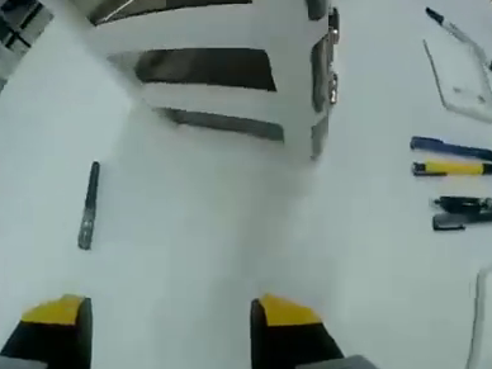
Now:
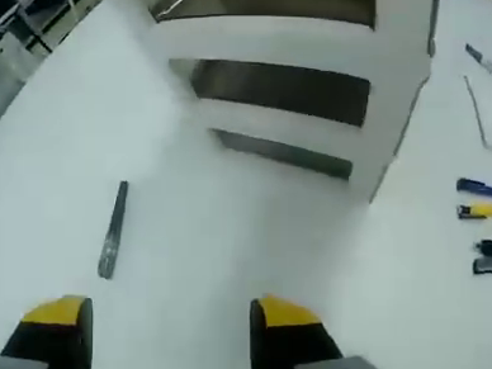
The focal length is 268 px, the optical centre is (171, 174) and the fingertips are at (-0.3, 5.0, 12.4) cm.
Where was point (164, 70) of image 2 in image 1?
[108, 65]
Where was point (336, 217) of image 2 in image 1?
[282, 179]
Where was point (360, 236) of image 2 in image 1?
[308, 196]
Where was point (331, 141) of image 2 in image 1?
[258, 108]
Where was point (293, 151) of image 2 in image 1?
[230, 120]
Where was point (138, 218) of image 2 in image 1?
[109, 193]
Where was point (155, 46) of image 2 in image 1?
[98, 46]
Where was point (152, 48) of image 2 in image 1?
[97, 48]
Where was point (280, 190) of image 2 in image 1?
[228, 158]
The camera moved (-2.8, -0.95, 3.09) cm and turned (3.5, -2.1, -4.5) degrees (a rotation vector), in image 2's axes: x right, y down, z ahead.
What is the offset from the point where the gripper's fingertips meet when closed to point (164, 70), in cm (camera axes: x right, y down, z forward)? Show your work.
Same point in image 1: (108, 65)
Lens distortion: too large to triangulate
Depth ≈ 16.3 cm
Right of the camera ≈ -0.5 cm
Down from the camera ≈ -6.7 cm
Offset = (right, down, depth) − fingertips = (-0.5, -6.7, 16.3) − (-0.3, 5.0, 12.4) = (-0.2, -11.7, 3.9) cm
Would the fingertips close on that exact spot? no
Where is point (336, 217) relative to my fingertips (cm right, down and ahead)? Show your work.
Same point in image 1: (282, 179)
Lens distortion: too large to triangulate
Depth ≈ 18.3 cm
Right of the camera ≈ 13.2 cm
Down from the camera ≈ 3.5 cm
Offset = (right, down, depth) − fingertips = (13.2, 3.5, 18.3) − (-0.3, 5.0, 12.4) = (13.5, -1.5, 5.9) cm
Would the fingertips close on that exact spot? no
